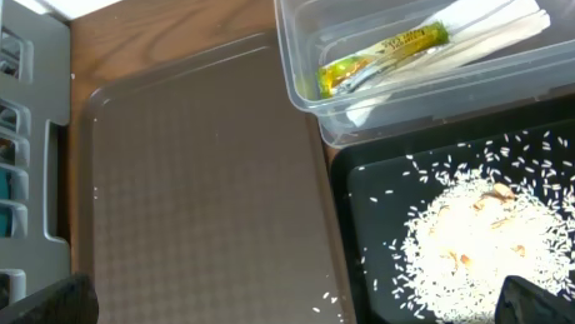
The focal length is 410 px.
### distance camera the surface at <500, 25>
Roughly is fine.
Approximately 15 inches.

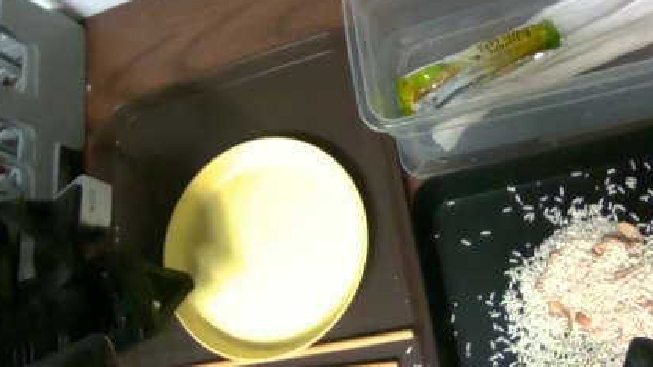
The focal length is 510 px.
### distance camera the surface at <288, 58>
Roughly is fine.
Approximately 19 inches.

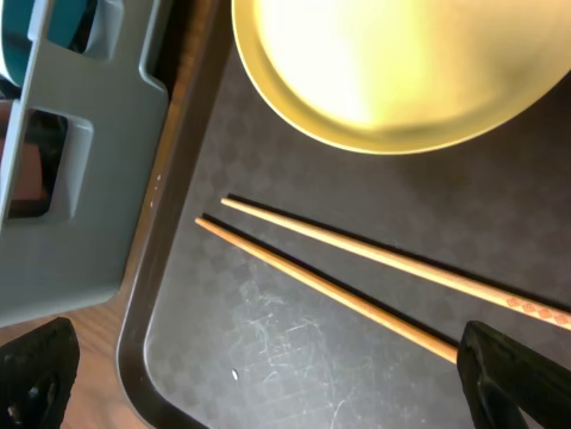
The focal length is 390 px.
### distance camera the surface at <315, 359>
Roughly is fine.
Approximately 9 inches.

